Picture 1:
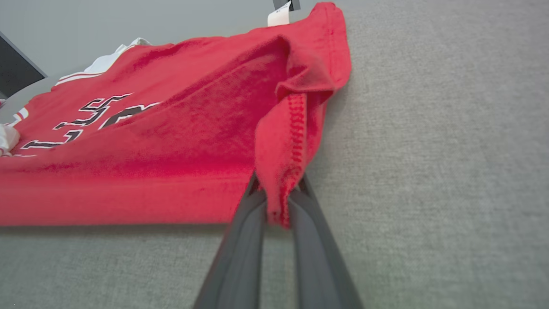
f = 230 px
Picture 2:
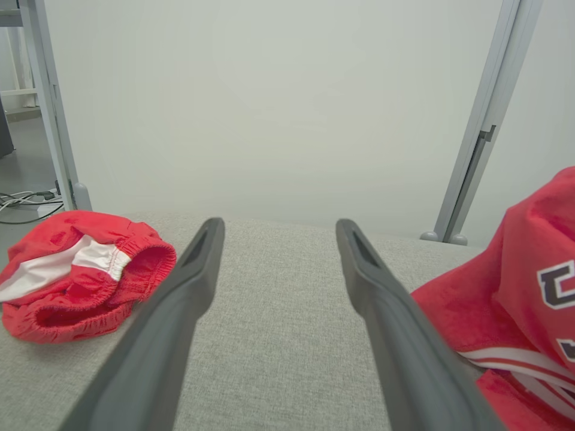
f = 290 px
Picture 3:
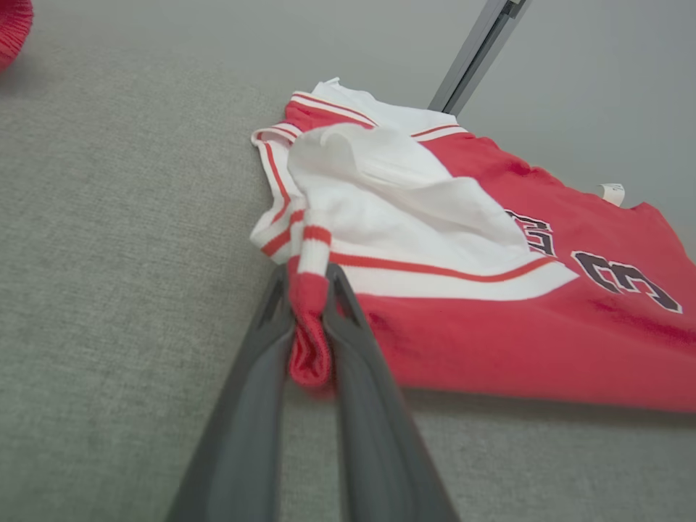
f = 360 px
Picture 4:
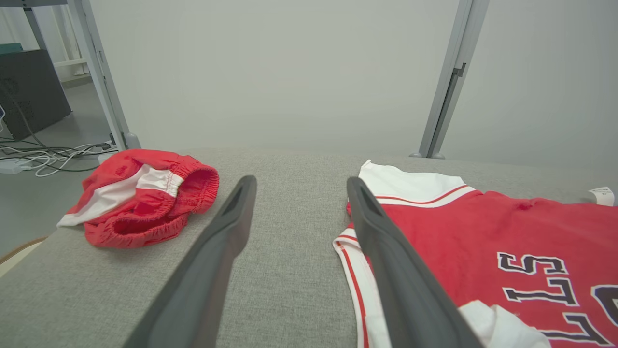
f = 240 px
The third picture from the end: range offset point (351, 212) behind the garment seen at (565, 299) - 57 centimetres
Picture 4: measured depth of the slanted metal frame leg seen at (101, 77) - 76 centimetres
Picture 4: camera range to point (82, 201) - 26 centimetres
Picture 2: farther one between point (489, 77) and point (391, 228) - Point (391, 228)
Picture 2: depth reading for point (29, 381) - 20 centimetres
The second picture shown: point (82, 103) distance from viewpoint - 73 centimetres
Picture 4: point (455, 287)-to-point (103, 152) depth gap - 96 centimetres
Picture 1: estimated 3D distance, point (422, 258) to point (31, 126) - 38 centimetres
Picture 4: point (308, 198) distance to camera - 31 centimetres
